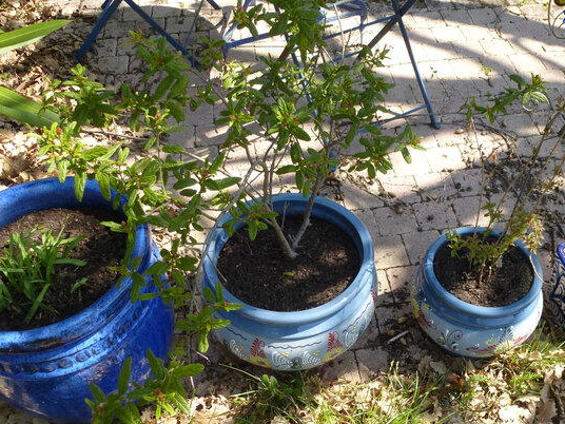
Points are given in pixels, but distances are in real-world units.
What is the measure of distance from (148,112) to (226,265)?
2.93ft

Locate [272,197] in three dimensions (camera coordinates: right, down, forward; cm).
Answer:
(-4, -7, 259)

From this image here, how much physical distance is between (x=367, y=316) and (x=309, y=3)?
136 cm

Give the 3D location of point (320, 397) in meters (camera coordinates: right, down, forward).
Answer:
(0.19, 0.88, 2.66)

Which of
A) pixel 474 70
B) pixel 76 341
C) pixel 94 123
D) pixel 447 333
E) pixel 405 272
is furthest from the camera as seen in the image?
pixel 474 70

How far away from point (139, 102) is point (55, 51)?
3.02m

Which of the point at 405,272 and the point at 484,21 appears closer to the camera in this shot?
the point at 405,272

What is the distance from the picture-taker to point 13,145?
12.2 feet

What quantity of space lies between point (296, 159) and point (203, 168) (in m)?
0.32

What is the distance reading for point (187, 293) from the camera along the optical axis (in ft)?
6.09

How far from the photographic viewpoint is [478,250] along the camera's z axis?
2.48 m

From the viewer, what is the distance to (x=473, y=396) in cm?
264

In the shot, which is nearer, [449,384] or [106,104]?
[106,104]

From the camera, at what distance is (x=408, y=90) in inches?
163

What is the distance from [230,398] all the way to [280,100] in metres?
1.53

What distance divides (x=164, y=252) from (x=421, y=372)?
155 centimetres

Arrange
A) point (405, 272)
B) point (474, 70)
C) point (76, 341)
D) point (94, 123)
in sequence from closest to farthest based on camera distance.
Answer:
1. point (94, 123)
2. point (76, 341)
3. point (405, 272)
4. point (474, 70)

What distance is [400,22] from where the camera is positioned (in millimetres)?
3508

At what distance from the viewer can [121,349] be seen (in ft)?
7.46

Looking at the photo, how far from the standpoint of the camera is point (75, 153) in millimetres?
1721

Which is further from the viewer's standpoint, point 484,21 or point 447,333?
point 484,21

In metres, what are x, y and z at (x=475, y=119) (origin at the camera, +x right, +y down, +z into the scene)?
(1.40, -0.67, 3.89)

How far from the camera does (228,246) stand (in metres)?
2.62
